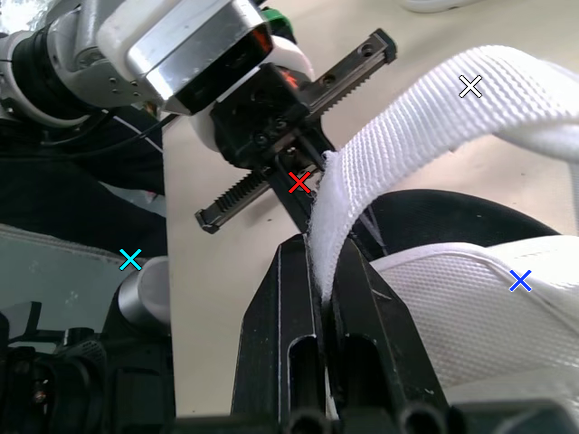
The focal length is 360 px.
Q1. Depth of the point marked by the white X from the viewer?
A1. about 6.2 centimetres

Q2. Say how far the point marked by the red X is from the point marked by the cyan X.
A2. about 73.8 centimetres

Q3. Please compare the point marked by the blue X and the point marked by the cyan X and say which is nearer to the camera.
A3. the point marked by the blue X

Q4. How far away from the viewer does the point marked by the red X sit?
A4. about 16.1 centimetres

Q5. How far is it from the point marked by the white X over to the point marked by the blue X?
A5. about 6.3 centimetres

